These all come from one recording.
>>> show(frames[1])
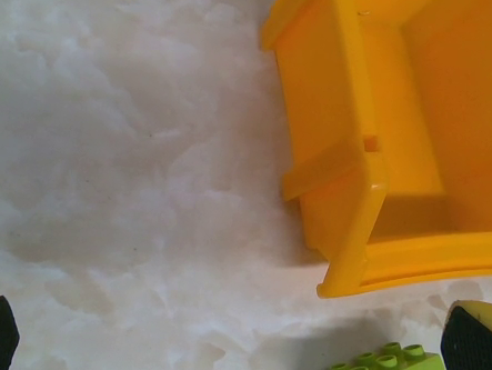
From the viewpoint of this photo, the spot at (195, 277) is 21.1 cm away.
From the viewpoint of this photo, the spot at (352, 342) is 23.0 cm away.
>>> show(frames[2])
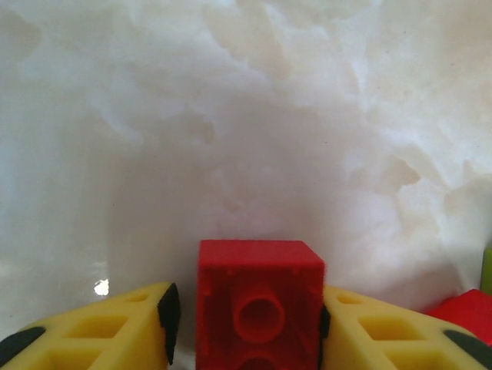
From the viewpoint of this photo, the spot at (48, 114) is 8.5 cm away.
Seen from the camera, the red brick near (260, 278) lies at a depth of 7.1 cm.
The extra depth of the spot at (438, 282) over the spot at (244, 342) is 3.5 cm.
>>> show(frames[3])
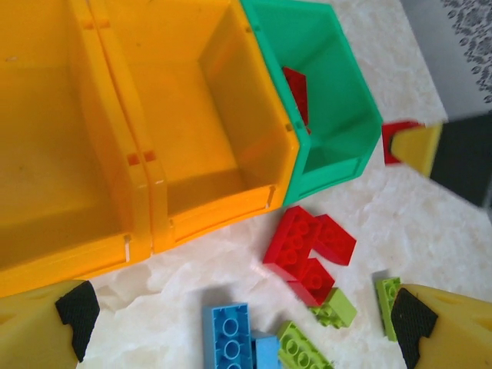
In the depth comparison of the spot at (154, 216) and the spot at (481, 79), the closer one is the spot at (154, 216).
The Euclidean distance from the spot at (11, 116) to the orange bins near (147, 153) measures 12.3 cm.
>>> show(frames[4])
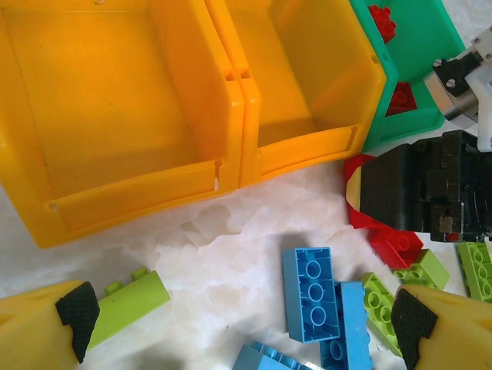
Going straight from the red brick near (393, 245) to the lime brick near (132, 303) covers 21.5 cm.
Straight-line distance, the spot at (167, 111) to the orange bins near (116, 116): 3.7 cm.
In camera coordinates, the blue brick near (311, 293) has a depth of 22.5 cm.
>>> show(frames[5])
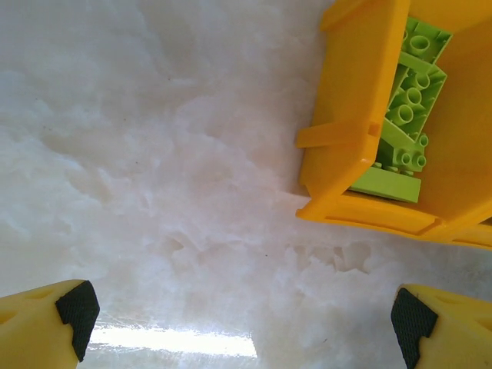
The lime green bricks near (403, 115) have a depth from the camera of 21.7 cm.
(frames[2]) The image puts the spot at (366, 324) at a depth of 7.0 cm.
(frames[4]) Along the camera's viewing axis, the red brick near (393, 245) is 26.0 cm out.
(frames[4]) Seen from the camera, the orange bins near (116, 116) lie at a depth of 21.8 cm.
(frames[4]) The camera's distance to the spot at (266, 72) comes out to 28.0 cm.
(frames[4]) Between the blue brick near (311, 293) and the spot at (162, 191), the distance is 13.3 cm.
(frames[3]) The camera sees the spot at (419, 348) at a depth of 8.1 cm.
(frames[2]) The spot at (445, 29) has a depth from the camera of 9.4 cm.
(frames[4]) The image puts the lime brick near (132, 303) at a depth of 16.4 cm.
